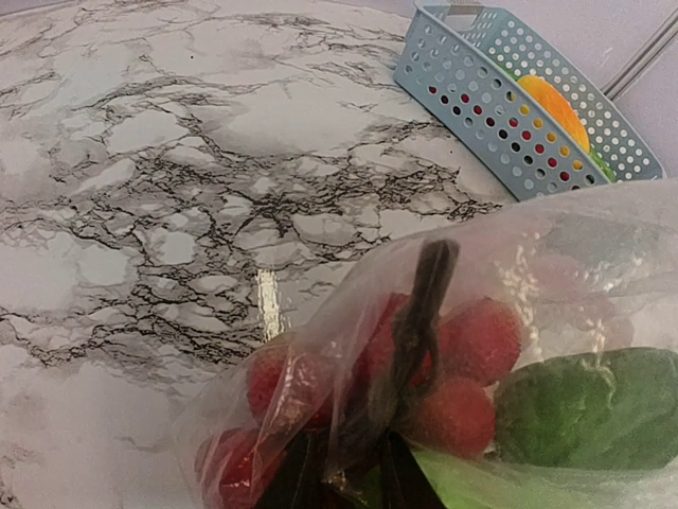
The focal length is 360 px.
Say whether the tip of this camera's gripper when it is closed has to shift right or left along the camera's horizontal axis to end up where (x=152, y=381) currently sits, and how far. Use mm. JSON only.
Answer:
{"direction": "left", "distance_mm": 97}

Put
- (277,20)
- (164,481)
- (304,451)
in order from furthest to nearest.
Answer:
(277,20), (164,481), (304,451)

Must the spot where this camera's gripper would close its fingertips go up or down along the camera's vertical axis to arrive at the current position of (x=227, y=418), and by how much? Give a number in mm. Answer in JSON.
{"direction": "down", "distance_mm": 20}

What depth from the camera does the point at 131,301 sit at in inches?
6.57

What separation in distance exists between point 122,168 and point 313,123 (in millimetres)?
142

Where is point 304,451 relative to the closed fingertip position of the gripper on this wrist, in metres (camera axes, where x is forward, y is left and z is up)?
(-0.013, 0.011, 0.006)

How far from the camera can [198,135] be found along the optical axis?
224mm

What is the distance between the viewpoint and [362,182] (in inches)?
9.69

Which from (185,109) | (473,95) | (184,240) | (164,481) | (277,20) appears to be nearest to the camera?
(164,481)

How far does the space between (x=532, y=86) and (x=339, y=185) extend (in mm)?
262

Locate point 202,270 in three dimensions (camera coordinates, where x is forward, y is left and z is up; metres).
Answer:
(0.186, 0.078, -0.005)

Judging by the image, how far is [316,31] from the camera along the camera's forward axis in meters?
0.32

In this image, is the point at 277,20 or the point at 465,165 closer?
the point at 465,165

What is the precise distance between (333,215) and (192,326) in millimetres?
110

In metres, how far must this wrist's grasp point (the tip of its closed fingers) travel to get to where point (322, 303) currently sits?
0.11

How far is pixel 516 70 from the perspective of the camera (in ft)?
1.25

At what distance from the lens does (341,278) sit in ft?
0.69

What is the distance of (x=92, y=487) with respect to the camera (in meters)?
0.12

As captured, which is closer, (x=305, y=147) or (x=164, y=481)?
(x=164, y=481)

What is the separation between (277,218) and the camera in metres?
0.21

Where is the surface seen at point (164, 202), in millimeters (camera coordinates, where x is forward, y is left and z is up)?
(196, 109, 36)

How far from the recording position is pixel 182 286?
0.18m

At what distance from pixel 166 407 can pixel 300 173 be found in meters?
0.17

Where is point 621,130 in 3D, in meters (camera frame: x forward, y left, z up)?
(0.324, -0.334, 0.158)

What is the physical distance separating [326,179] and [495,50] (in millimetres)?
338

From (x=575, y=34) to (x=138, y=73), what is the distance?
697mm

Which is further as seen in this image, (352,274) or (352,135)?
(352,135)
